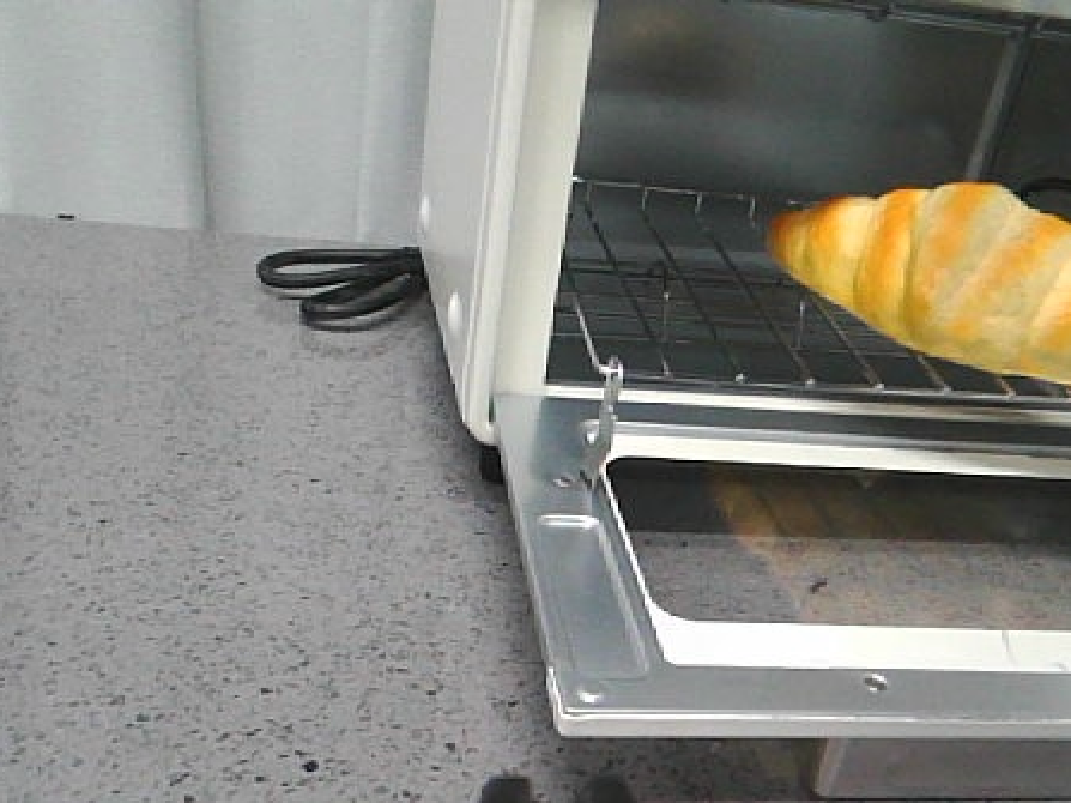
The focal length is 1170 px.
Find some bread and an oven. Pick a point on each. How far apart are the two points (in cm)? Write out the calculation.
Bread: pixel (983, 281), depth ≈ 37.3 cm
Oven: pixel (803, 528), depth ≈ 43.1 cm
Difference in the image plane ≈ 9.0 cm
Depth difference = 43.1 − 37.3 = 5.8 cm
Straight-line distance = √(difference in the image plane² + depth difference²) = √(9.0² + 5.8²) = 10.7 cm
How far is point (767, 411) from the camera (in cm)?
42.2
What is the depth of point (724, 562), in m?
0.404
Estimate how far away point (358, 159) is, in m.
0.631
